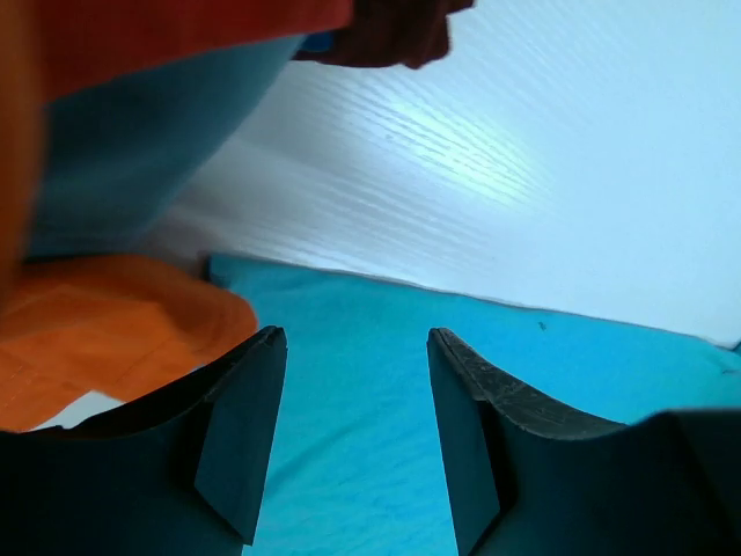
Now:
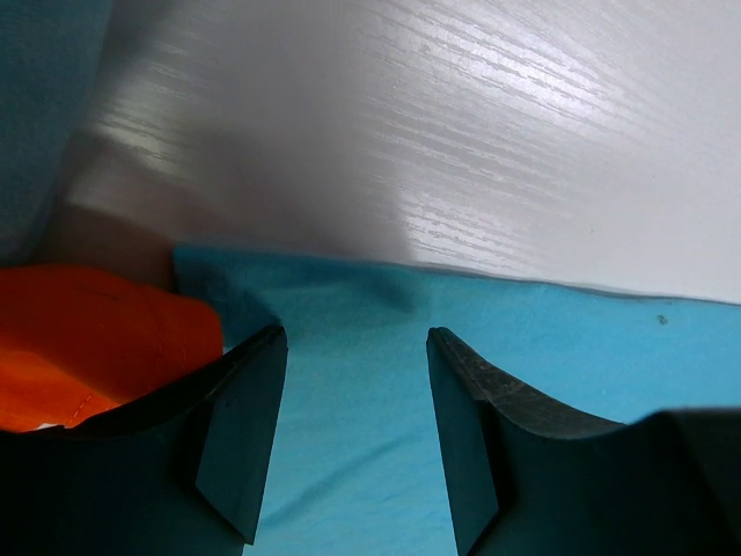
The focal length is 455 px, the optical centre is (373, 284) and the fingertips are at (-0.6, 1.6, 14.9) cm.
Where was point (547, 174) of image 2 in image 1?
[463, 219]
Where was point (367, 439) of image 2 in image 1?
[329, 423]
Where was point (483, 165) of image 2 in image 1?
[420, 210]
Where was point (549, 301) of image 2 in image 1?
[465, 309]
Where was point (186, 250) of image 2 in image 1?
[220, 256]
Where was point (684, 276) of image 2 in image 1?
[554, 293]
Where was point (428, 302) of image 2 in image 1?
[383, 306]
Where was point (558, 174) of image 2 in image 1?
[470, 220]
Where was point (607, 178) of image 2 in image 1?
[501, 223]
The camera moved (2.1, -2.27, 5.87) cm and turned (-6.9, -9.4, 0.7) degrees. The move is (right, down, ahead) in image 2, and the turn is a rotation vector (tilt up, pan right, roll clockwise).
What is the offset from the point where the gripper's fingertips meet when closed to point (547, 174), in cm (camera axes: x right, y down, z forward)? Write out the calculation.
Same point in image 1: (463, 219)
Lens distortion: small
Without the rotation = (463, 219) rotated by (6.9, 9.4, -0.7) degrees = (546, 155)
Parallax in y = 155 - 174 = -19 px
Pixels from centre = 155 - 284 = -129 px
Depth = (focal length * move down - pixels from centre * move ahead) / parallax = (455 * (-2.27) - (-129) * 5.87) / (-19) = (-1032.85 - (-757.23)) / (-19) = -275.62 / (-19) = 14.5 cm
Right of the camera = (x - centre x) * depth / focal length = (547 - 373) * 14.5 / 455 = 5.5 cm
Down from the camera = (y - centre y) * depth / focal length = (174 - 284) * 14.5 / 455 = -3.5 cm
Offset = (right, down, depth) - fingertips = (5.5, -3.5, 14.5) - (-0.6, 1.6, 14.9) = (6.1, -5.1, -0.4) cm
Between the fingers? no
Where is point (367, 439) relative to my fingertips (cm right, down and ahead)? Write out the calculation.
Same point in image 1: (329, 423)
Lens distortion: small
Without the rotation = (329, 423) rotated by (6.9, 9.4, -0.7) degrees = (405, 365)
Parallax in y = 365 - 439 = -74 px
Pixels from centre = 365 - 284 = 81 px
Depth = (focal length * move down - pixels from centre * move ahead) / parallax = (455 * (-2.27) - 81 * 5.87) / (-74) = (-1032.85 - 475.47) / (-74) = -1508.32 / (-74) = 20.4 cm
Right of the camera = (x - centre x) * depth / focal length = (367 - 373) * 20.4 / 455 = -0.3 cm
Down from the camera = (y - centre y) * depth / focal length = (439 - 284) * 20.4 / 455 = 6.9 cm
Offset = (right, down, depth) - fingertips = (-0.3, 6.9, 20.4) - (-0.6, 1.6, 14.9) = (0.3, 5.3, 5.5) cm
Between the fingers? no
